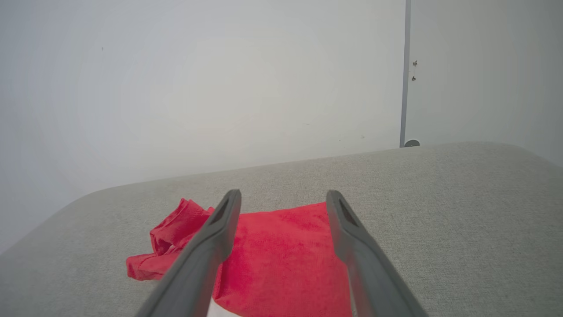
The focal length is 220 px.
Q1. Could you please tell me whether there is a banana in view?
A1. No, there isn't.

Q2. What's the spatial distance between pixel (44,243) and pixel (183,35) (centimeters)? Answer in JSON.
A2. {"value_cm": 55.8}

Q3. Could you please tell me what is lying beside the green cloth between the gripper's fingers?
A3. The cloth seen between the gripper's fingers is actually red, not green.

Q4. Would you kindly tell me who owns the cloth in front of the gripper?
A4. I'm sorry, but I can't tell from the photo who owns the cloth.

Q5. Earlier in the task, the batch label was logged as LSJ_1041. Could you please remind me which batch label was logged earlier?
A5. The batch label logged earlier was LSJ_1041.

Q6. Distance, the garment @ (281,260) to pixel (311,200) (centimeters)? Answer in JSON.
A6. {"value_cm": 13.8}

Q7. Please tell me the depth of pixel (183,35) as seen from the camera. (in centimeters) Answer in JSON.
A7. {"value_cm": 54.8}

